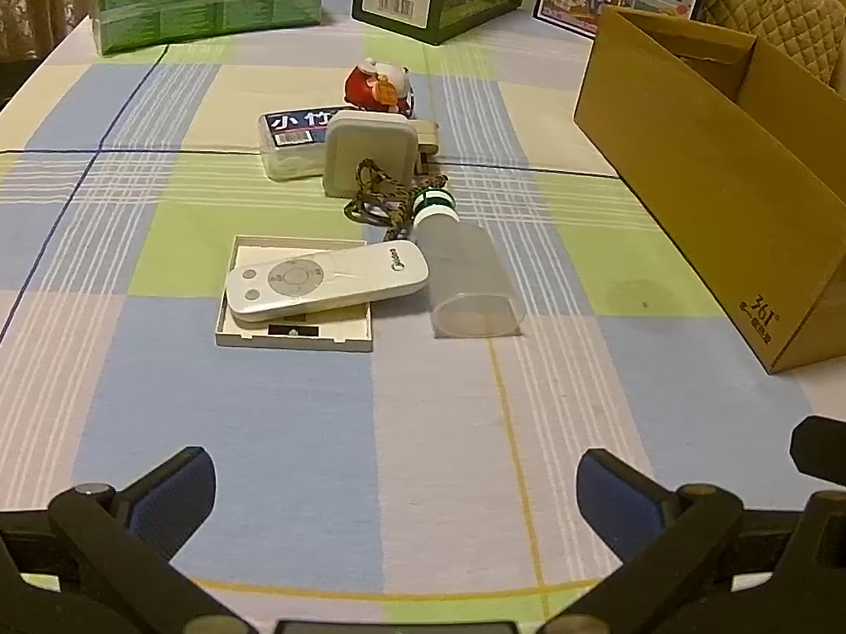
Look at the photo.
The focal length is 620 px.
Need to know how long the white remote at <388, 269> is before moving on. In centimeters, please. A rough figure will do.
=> ~12 centimeters.
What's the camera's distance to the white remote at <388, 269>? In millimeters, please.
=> ~362 millimeters.
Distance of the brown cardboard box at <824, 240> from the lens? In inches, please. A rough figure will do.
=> ~12 inches.
